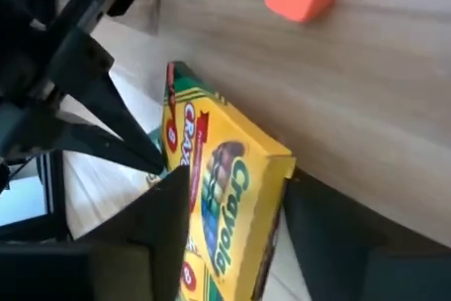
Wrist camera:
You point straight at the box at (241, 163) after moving 0.2 centimeters to the right and 0.4 centimeters up.
